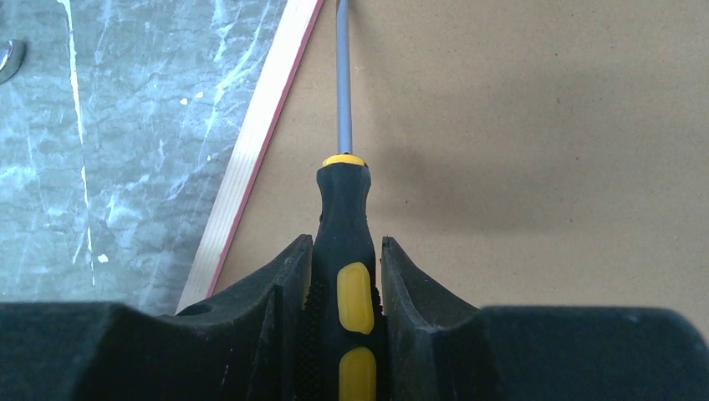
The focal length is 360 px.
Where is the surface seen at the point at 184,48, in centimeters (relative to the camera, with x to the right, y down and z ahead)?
(-10.1, -8.7, 20.6)

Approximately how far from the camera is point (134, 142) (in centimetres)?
22.1

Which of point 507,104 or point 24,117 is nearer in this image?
point 507,104

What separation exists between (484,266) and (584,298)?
0.195ft

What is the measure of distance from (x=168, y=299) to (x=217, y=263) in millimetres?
50

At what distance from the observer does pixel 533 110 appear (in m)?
0.194

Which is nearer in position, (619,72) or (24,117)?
(619,72)

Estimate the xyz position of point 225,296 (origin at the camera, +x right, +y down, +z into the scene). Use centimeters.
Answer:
(-3.0, 2.2, 8.1)

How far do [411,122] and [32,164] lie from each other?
9.55 inches

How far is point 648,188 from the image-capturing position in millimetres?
194

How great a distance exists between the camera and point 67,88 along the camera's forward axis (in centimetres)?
21.8

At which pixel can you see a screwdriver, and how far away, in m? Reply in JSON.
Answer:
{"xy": [344, 209], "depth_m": 0.127}

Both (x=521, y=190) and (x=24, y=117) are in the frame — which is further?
(x=24, y=117)

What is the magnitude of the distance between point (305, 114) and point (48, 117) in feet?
0.538

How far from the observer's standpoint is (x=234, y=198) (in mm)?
214

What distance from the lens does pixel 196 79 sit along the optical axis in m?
0.209

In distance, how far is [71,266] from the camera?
9.59 inches

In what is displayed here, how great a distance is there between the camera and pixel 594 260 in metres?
0.199
